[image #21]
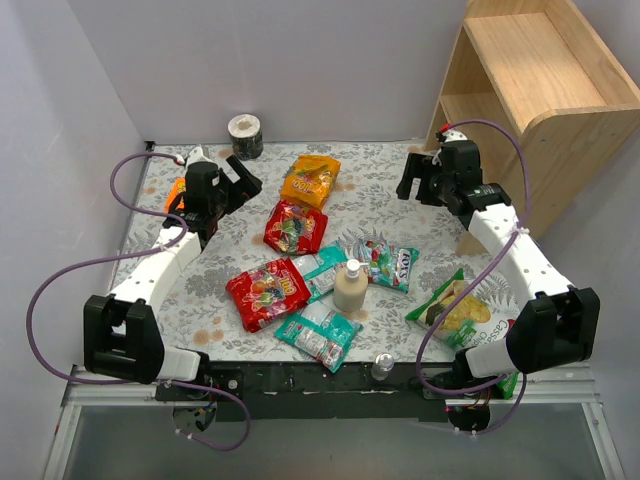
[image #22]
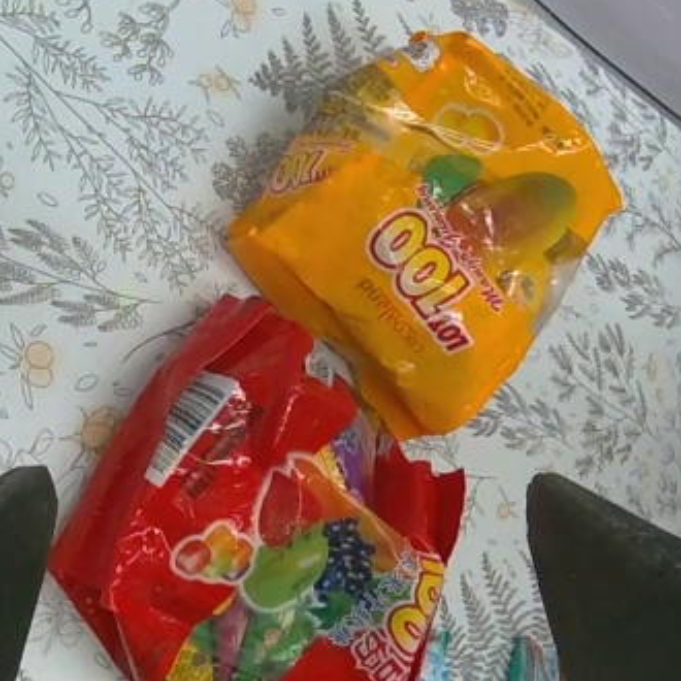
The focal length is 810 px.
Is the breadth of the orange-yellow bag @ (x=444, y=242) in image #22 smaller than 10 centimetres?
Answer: nope
